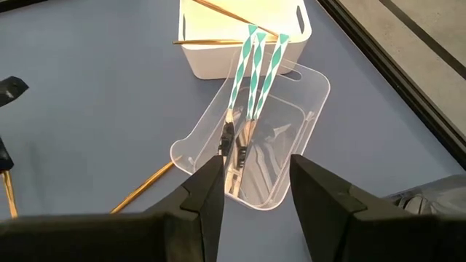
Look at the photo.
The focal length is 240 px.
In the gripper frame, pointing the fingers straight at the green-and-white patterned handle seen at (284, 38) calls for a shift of 6 centimetres to the right and 6 centimetres up.
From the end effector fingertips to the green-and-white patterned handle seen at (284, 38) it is 25 centimetres.
